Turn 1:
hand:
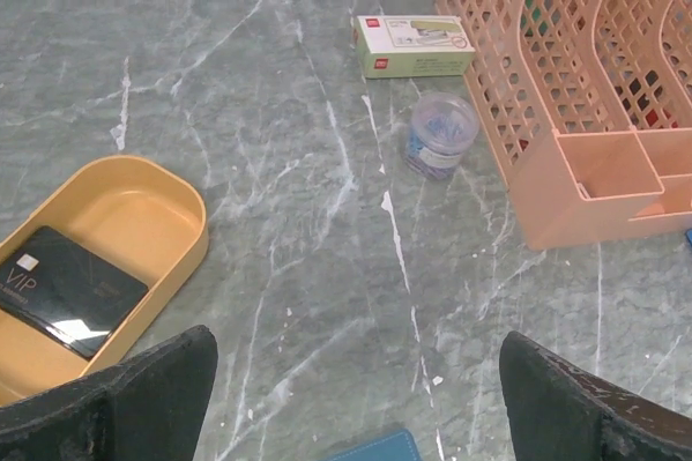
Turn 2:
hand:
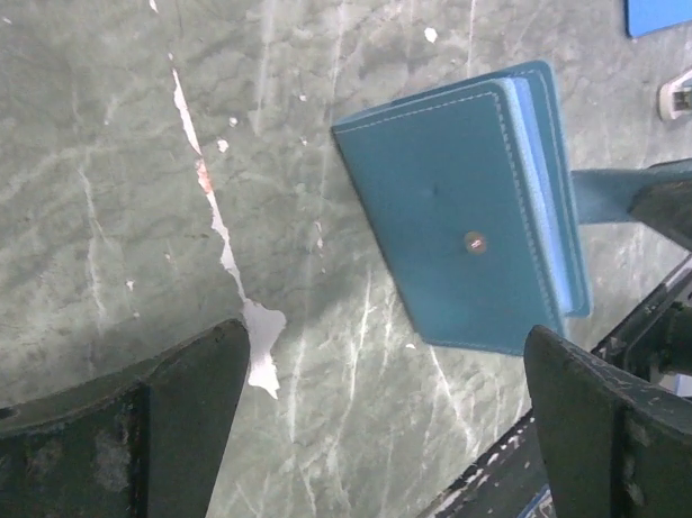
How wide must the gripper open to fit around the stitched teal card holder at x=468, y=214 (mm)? 79 mm
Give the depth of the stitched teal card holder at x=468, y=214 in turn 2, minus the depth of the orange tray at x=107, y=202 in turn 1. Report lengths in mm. -219 mm
